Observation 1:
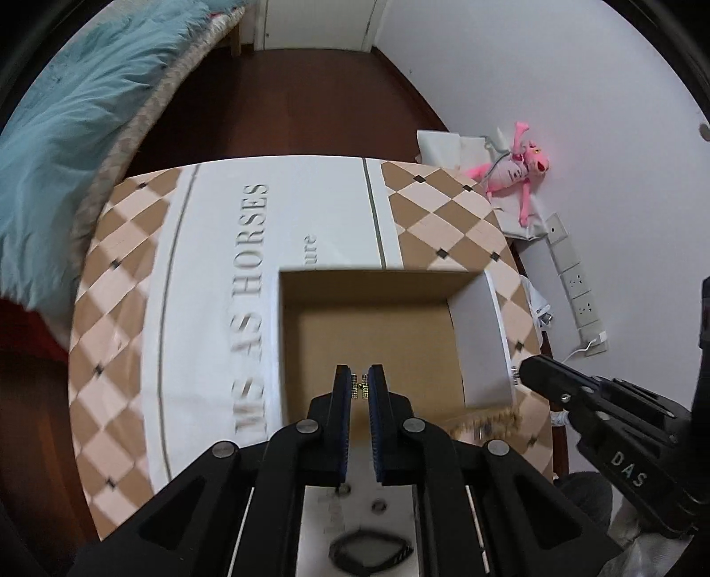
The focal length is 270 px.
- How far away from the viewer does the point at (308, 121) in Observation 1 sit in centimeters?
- 100.6 centimetres
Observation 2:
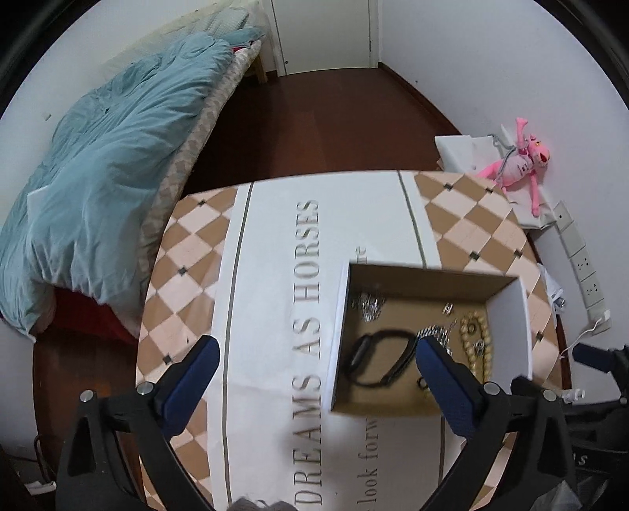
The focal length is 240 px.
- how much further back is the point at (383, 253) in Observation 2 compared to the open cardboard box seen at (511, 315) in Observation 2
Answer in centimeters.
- 10.1 centimetres
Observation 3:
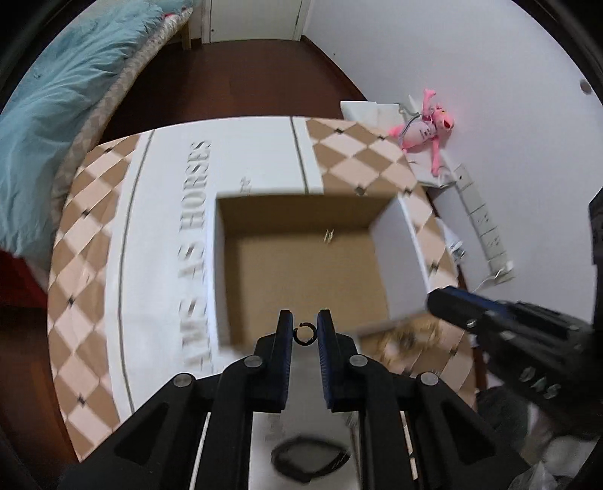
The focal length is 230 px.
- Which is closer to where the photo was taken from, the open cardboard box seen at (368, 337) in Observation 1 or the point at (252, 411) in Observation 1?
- the point at (252, 411) in Observation 1
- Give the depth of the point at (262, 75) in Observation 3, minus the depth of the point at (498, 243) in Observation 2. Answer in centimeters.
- 84.7 centimetres
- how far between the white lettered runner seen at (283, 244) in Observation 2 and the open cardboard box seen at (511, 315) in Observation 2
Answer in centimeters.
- 27.0 centimetres
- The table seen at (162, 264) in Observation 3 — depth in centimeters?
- 21.1 centimetres
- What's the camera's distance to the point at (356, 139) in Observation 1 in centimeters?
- 101.8 centimetres
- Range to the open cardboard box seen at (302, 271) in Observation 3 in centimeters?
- 23.8 centimetres
